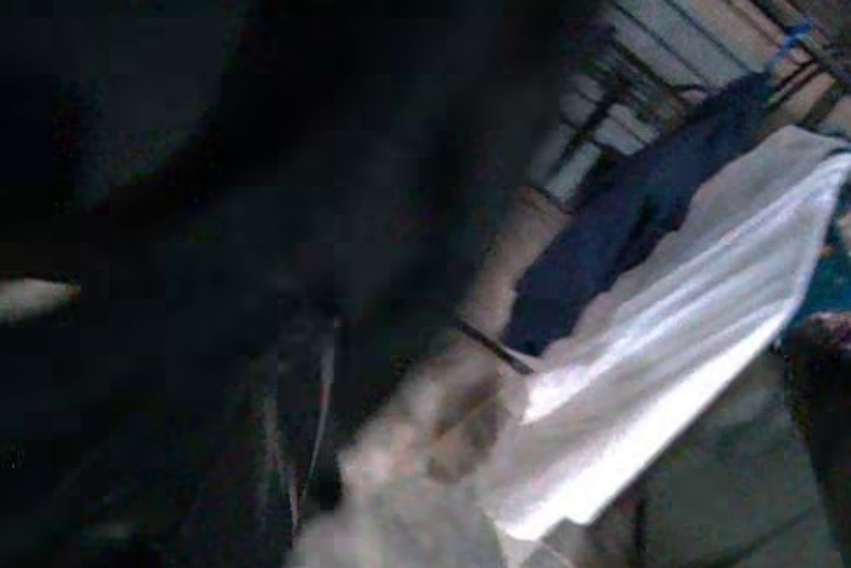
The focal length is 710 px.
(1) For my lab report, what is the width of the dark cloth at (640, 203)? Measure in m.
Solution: 0.092
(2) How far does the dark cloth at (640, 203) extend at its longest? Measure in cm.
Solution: 40.4
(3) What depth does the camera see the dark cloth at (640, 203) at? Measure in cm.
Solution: 78.4
